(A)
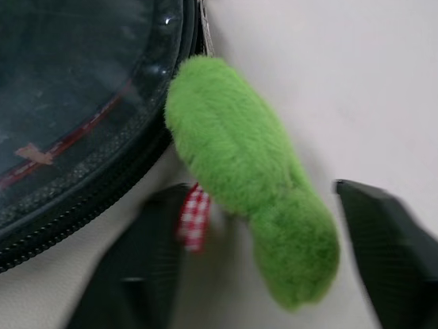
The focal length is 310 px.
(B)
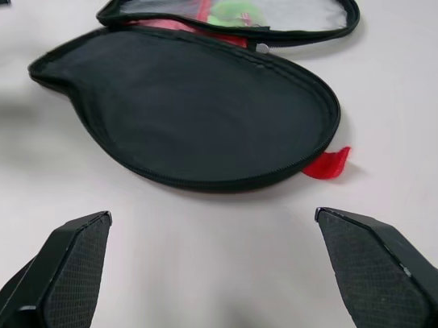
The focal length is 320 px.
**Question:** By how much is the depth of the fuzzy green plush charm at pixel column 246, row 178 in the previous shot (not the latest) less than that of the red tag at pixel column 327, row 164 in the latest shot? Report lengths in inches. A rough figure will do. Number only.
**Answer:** 5

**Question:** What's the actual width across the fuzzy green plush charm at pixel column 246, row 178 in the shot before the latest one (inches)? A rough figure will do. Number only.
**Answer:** 1

